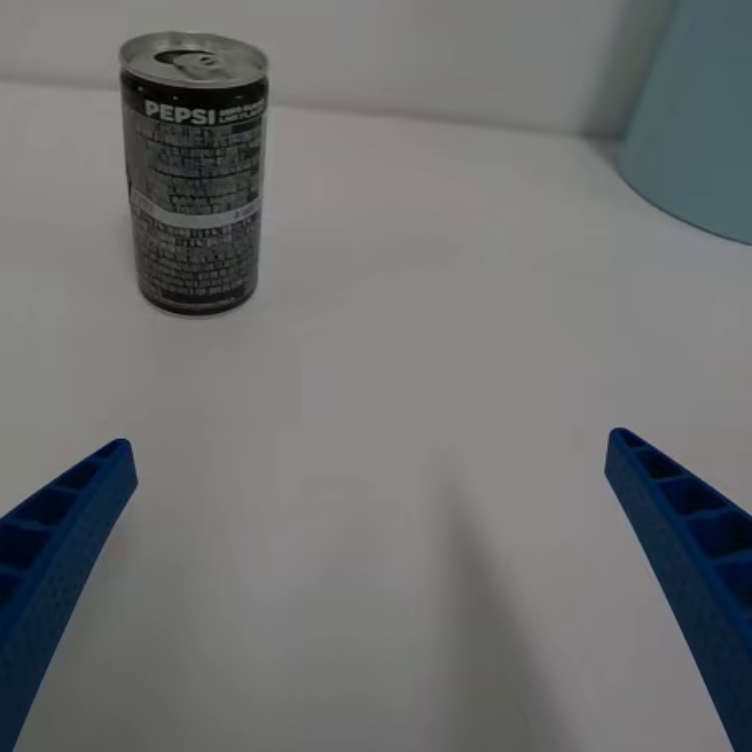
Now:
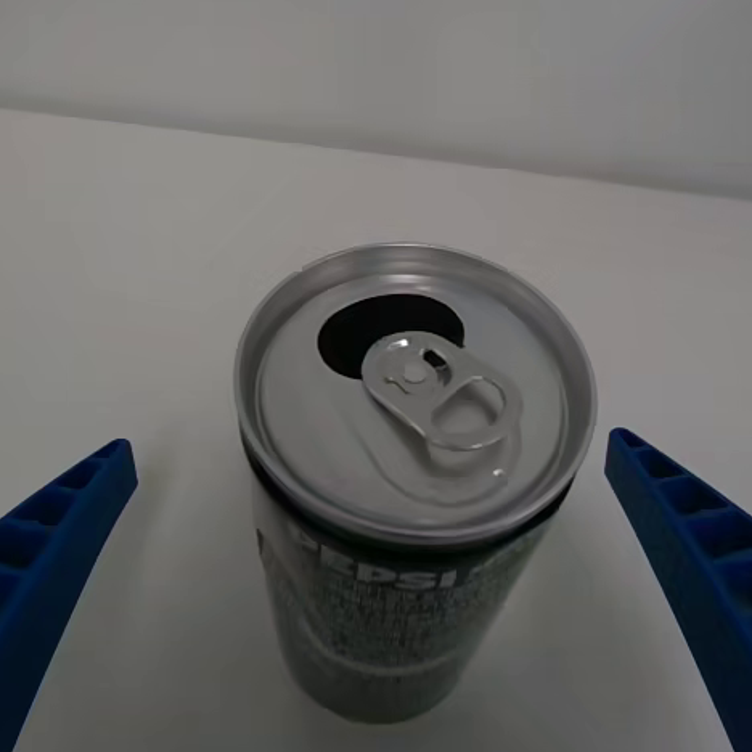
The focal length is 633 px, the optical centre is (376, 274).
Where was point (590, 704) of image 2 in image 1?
[328, 304]
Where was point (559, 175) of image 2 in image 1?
[326, 111]
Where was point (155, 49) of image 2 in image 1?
[20, 20]
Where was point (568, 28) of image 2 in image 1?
[315, 4]
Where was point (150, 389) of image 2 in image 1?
[47, 209]
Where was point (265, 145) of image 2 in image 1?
[111, 94]
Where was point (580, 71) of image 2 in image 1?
[328, 34]
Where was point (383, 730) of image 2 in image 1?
[214, 317]
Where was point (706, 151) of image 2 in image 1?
[415, 88]
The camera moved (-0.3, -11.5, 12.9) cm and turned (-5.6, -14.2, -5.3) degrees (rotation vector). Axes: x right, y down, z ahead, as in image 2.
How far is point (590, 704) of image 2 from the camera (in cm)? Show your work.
Match in image 1: (328, 304)
Lens distortion: small
Without the rotation = (328, 304) rotated by (5.6, 14.2, 5.3) degrees = (486, 245)
Disparity in y = 245 - 704 = -459 px
Pixels from centre = 245 - 274 = -29 px
Depth = (focal length · move down - pixels from centre · move ahead) / disparity = (633 · (-11.5) - (-29) · 12.9) / (-459) = (-7279.5 - (-374.1)) / (-459) = -6905.4 / (-459) = 15.0 cm
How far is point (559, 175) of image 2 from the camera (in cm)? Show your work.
Match in image 1: (326, 111)
Lens distortion: small
Without the rotation = (326, 111) rotated by (5.6, 14.2, 5.3) degrees = (504, 43)
Disparity in y = 43 - 175 = -132 px
Pixels from centre = 43 - 274 = -231 px
Depth = (focal length · move down - pixels from centre · move ahead) / disparity = (633 · (-11.5) - (-231) · 12.9) / (-132) = (-7279.5 - (-2979.9)) / (-132) = -4299.6 / (-132) = 32.6 cm
